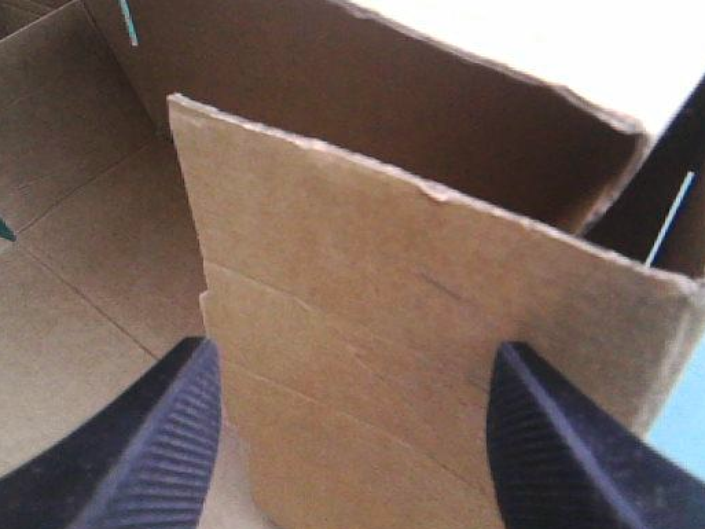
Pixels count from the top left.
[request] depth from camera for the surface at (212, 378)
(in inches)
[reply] 4.5 inches
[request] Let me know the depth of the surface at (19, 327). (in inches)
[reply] 13.0 inches
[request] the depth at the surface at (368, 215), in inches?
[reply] 4.8 inches
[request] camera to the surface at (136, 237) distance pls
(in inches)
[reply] 14.0 inches
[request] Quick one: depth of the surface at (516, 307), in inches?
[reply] 4.7 inches
